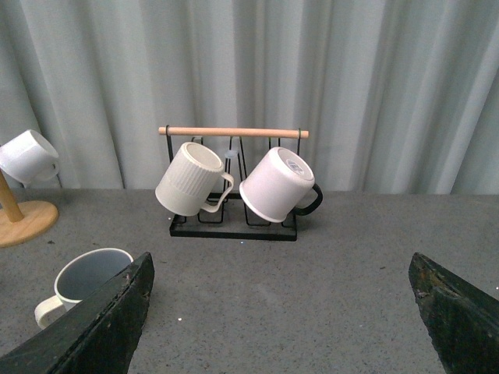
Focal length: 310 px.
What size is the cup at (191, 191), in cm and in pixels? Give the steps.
True size: about 11.7 cm
Endpoints: (178, 214), (214, 153)
Size in pixels = sqrt((214 - 178)^2 + (214 - 153)^2) = 71 px
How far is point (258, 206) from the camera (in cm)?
47.4
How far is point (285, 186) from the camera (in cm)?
45.2
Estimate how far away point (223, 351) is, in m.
0.37
